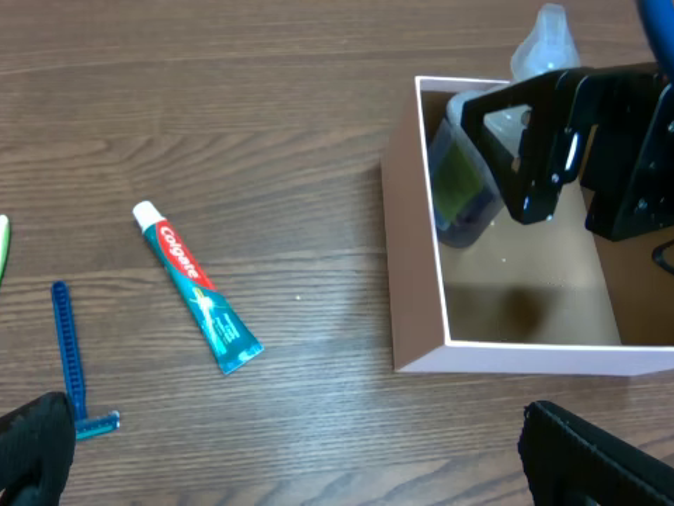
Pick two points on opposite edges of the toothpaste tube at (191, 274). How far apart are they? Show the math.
Physical span ≈ 14.4 cm
Edges: (148, 201), (244, 362)
Span in the image = √((244 - 148)² + (362 - 201)²) = 187 px
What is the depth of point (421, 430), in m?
0.319
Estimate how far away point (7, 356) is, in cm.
31.9
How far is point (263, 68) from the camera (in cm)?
43.7
